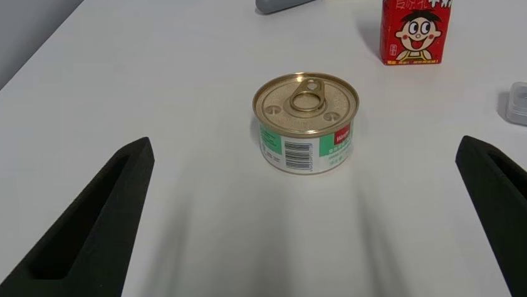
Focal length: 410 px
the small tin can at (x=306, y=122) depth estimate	24.0 centimeters
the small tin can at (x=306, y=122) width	5.8 centimeters
